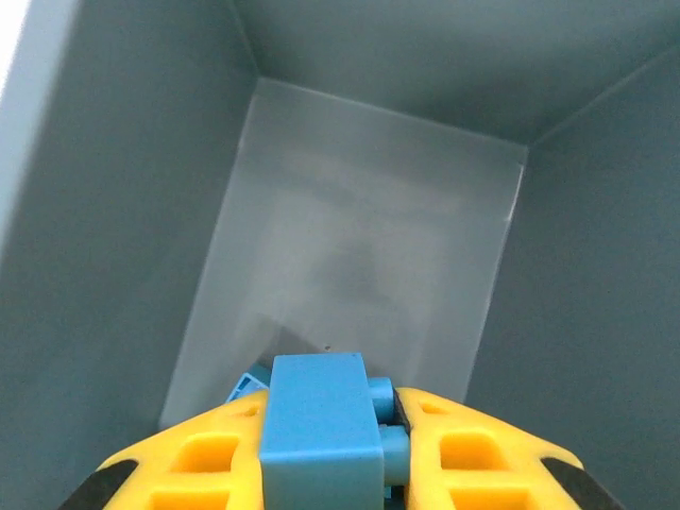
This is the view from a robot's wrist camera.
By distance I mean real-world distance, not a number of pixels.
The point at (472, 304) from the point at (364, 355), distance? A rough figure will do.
The actual distance between the point at (472, 304) and the point at (364, 355) is close to 53 mm.
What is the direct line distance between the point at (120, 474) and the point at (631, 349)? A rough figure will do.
As the crow flies, the point at (120, 474) to the point at (631, 349) is 109 mm.
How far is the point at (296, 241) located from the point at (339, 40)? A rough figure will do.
The distance of the point at (296, 241) from the point at (339, 40) is about 84 mm.
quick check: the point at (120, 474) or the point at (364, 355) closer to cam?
Between the point at (364, 355) and the point at (120, 474), the nearer to the camera turns out to be the point at (120, 474).
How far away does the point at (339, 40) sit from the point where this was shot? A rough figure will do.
The distance between the camera and the point at (339, 40) comes out to 143 mm.
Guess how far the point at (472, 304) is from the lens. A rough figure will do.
The range from the camera to the point at (472, 304) is 187 mm.
